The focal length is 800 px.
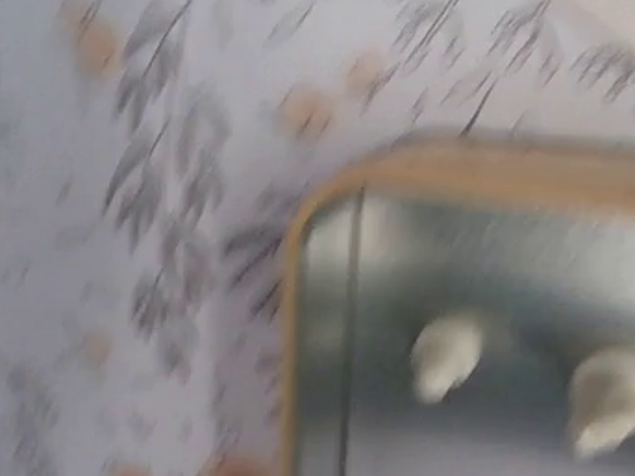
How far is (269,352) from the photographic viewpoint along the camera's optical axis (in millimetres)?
229

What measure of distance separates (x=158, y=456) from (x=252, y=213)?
0.284ft

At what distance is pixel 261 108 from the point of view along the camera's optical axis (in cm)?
21.3

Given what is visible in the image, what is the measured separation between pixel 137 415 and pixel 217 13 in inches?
4.83

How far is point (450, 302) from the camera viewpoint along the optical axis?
8.02 inches

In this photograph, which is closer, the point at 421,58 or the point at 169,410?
the point at 421,58

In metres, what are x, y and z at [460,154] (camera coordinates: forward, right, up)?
(0.187, 0.033, 0.019)

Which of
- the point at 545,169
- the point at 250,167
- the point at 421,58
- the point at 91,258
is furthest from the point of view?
the point at 91,258

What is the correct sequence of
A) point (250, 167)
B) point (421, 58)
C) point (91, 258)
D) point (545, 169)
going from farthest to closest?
point (91, 258)
point (250, 167)
point (421, 58)
point (545, 169)

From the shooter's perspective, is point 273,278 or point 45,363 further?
point 45,363

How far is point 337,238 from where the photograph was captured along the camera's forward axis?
0.208m

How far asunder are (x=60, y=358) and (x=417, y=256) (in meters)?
0.122

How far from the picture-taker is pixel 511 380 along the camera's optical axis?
0.204 metres

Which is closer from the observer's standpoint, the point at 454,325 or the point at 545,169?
the point at 545,169

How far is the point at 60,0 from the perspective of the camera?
225mm

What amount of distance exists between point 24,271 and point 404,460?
0.421ft

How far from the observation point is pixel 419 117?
0.658ft

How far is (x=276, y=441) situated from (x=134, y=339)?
0.172 feet

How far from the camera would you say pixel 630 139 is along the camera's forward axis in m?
0.186

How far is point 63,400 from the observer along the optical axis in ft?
0.841

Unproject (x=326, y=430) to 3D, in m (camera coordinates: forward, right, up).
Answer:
(0.224, 0.003, -0.054)

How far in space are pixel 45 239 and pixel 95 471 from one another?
77 millimetres

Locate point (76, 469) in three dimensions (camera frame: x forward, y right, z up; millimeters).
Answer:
(261, -78, -76)
